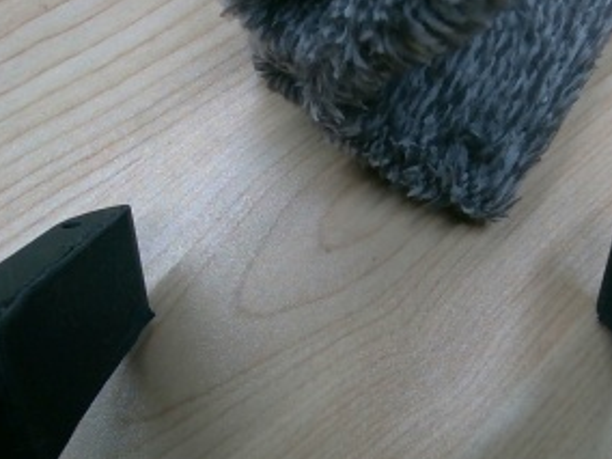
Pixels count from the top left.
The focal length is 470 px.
Query: Can you see the cloth? (yes/no)
Result: yes
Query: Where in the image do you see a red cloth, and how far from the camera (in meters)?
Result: not visible
Query: Give me the depth of point 600,259.
Result: about 0.096 metres
Query: need distance point 167,184 to point 231,408
Result: about 0.051 metres
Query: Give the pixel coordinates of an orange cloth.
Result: orange cloth not visible
